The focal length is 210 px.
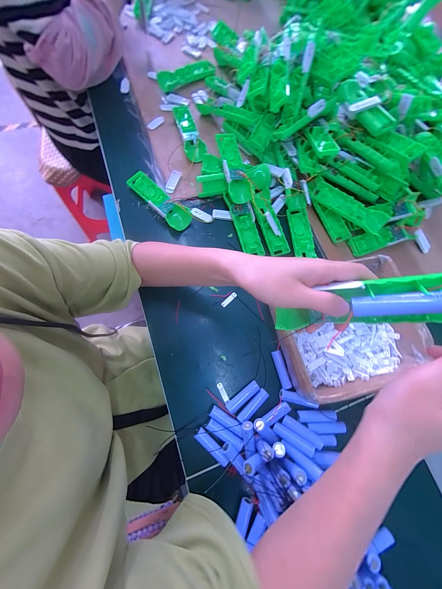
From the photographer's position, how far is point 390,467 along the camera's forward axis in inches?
6.20

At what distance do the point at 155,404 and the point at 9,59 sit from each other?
885mm

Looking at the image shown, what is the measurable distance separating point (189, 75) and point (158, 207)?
0.42m

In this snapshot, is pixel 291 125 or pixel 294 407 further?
pixel 291 125

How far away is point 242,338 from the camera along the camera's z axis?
0.40 metres

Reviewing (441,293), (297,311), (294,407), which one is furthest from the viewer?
(294,407)

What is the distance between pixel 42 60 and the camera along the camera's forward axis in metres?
0.45

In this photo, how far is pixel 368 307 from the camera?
185mm

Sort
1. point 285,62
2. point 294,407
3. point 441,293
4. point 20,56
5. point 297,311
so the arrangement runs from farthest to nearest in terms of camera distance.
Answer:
point 20,56, point 285,62, point 294,407, point 297,311, point 441,293

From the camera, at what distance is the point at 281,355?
379 mm

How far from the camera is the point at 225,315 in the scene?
409mm

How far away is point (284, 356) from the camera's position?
1.225 feet

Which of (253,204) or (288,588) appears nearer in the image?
(288,588)

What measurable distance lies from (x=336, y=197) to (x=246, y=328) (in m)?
0.34

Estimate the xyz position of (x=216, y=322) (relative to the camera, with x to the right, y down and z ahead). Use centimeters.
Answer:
(-0.9, 5.5, 40.5)

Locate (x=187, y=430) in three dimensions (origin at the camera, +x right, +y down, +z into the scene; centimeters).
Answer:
(-5.7, 23.0, 34.9)

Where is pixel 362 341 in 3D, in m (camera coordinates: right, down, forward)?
(0.259, 0.086, 0.378)

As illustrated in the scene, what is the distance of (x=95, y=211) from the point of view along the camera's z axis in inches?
52.03

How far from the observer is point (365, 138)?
1.492 ft

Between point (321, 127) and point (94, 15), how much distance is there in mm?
562

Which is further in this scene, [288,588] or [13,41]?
[13,41]

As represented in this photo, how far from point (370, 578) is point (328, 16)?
4.328 ft

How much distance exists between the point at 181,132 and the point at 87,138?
1.269 ft
